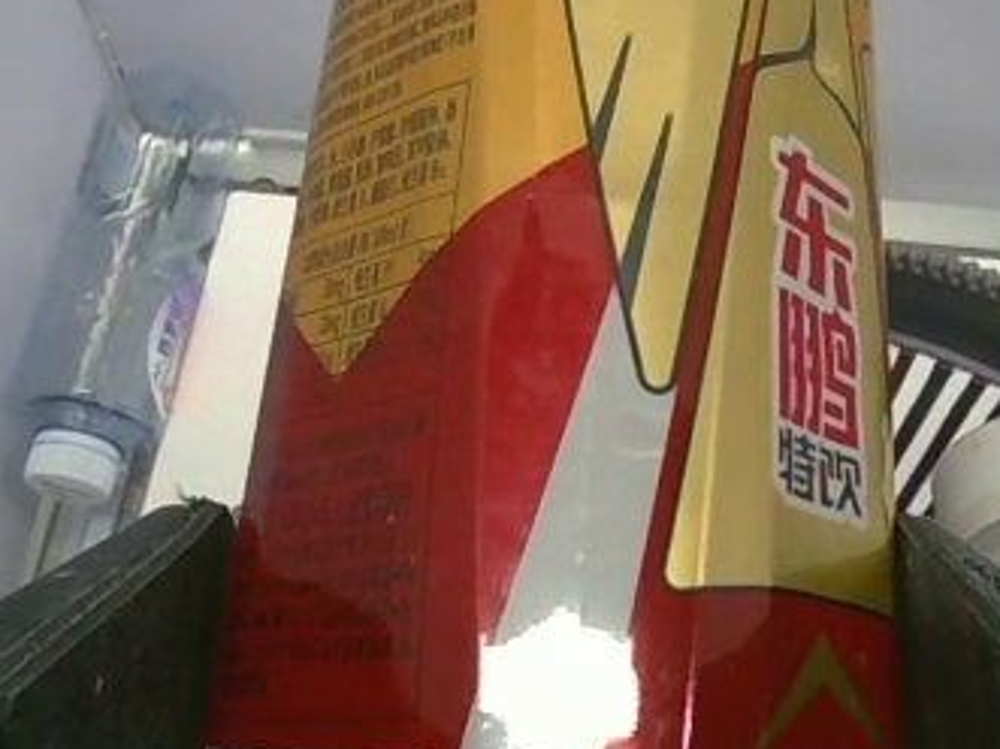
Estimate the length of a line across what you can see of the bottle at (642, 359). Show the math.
Actual size: about 6.1 cm
Edges: (267, 359), (880, 359)
Apparent size = 880 - 267 = 613 px
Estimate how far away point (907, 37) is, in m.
0.495
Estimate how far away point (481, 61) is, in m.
0.126
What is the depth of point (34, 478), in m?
0.483
